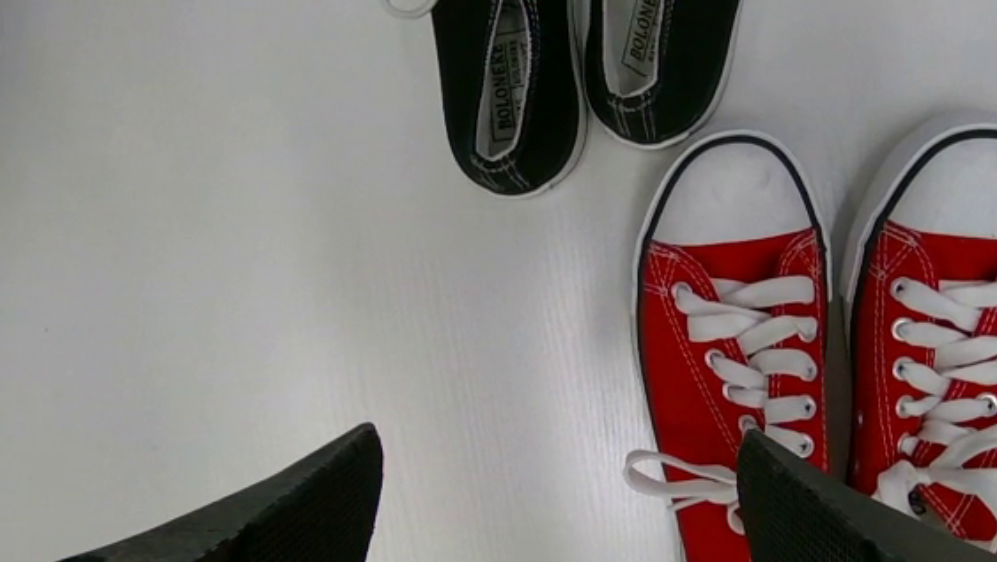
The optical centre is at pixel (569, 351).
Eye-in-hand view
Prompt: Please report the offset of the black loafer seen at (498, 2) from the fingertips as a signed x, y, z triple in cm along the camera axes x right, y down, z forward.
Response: (-2.5, -15.6, 12.4)

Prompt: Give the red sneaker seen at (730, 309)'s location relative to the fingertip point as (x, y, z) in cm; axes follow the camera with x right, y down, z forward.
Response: (7.0, -3.6, 13.9)

